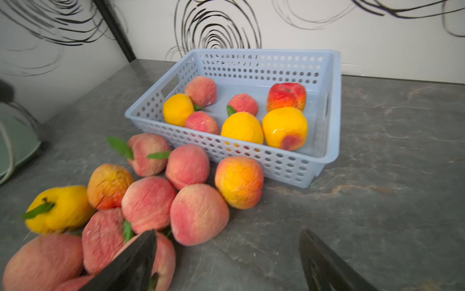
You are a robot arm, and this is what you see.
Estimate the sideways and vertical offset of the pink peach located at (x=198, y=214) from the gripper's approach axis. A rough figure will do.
left 0.03 metres, down 0.06 metres

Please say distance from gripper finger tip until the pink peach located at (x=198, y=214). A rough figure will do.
0.10 metres

